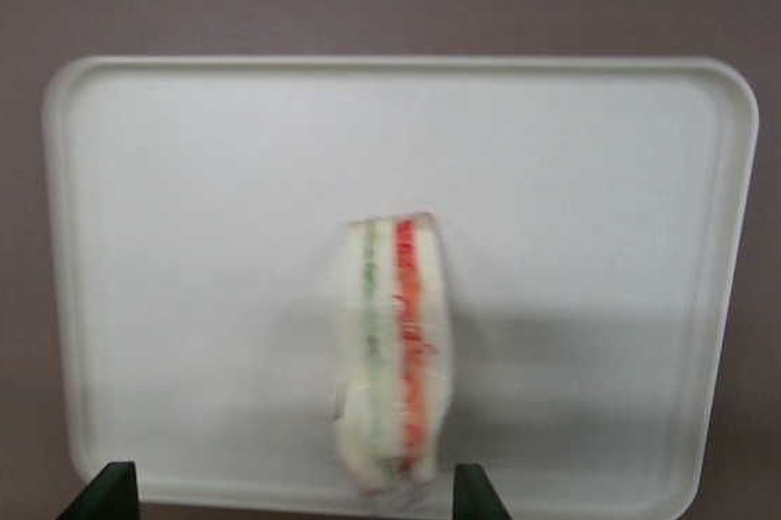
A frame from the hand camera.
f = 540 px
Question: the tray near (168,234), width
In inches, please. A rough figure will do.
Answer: 11 inches

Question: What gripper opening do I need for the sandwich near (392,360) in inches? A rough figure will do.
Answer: 2 inches

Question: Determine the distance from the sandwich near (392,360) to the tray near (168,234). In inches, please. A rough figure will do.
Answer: 6 inches

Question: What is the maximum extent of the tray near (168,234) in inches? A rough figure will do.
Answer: 15 inches

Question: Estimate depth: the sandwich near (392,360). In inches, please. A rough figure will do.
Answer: 11 inches

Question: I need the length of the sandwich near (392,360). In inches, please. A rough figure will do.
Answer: 6 inches

